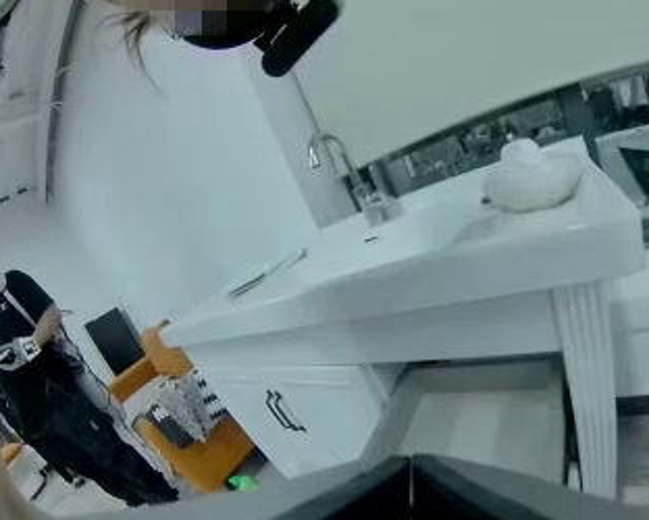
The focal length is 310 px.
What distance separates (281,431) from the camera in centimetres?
75.1

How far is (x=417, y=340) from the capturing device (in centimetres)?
35.6

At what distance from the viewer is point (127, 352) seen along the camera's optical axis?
2921 millimetres

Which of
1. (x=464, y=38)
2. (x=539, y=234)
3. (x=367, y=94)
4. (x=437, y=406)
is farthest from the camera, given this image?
(x=367, y=94)

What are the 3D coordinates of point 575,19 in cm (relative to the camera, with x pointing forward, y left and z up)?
(50.4, -54.3, 60.9)

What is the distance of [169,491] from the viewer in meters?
1.08

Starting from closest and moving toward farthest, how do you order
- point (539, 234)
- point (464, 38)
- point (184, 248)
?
point (539, 234)
point (464, 38)
point (184, 248)

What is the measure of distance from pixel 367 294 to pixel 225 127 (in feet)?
3.33

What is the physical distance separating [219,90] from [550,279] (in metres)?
1.19

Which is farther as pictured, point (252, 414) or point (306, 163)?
point (306, 163)

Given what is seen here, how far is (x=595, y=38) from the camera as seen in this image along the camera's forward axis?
1.610 feet

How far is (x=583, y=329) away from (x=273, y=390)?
60.0 cm

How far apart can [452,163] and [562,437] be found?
4.042 ft

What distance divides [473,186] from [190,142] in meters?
1.12

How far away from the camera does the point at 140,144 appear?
153.7cm

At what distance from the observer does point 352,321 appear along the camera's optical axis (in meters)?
0.41

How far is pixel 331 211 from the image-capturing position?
110.4 centimetres

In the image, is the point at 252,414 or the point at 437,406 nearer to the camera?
the point at 437,406

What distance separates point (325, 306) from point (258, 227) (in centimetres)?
89.4

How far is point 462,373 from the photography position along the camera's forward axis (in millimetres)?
440

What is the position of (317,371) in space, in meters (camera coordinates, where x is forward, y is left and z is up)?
(0.524, 0.017, -0.189)

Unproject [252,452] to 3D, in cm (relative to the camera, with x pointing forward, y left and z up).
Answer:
(121.2, 33.8, -79.1)

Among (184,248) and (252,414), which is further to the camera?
(184,248)
